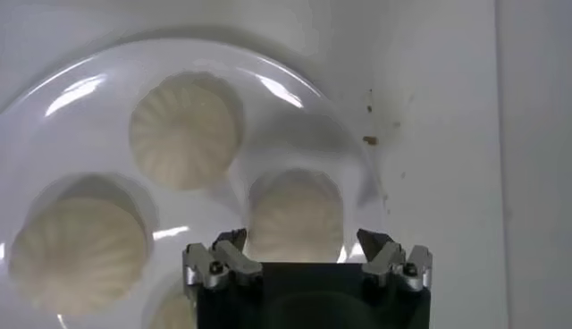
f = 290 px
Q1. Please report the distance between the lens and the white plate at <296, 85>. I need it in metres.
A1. 0.246 metres.

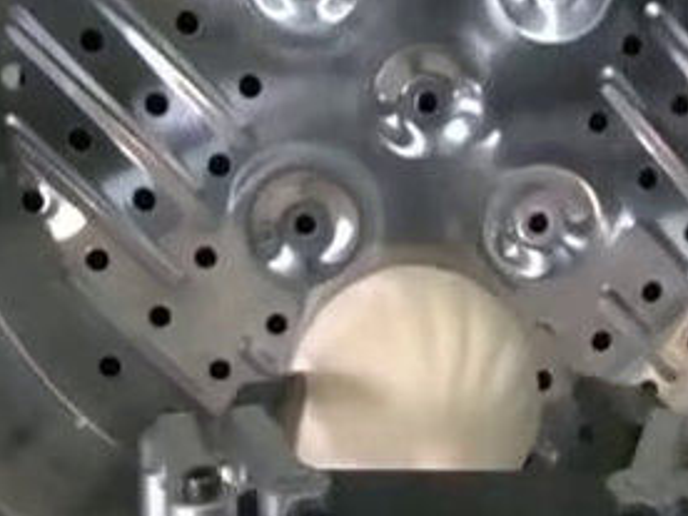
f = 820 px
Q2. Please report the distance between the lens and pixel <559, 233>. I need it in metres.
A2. 0.254 metres.

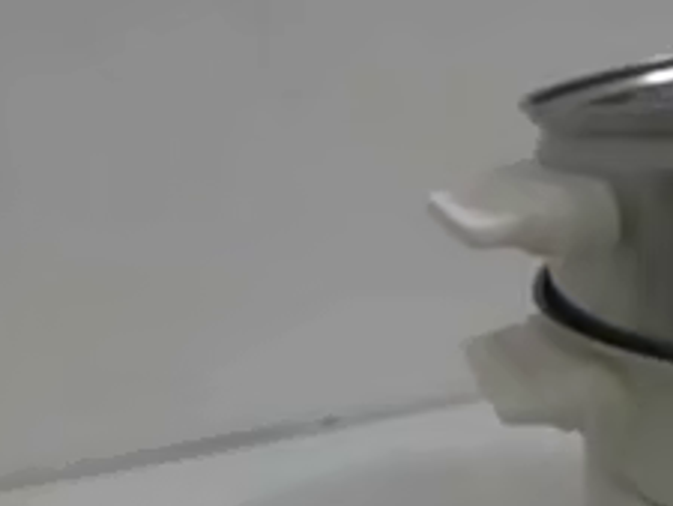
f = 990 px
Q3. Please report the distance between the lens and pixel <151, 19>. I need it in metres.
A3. 0.631 metres.

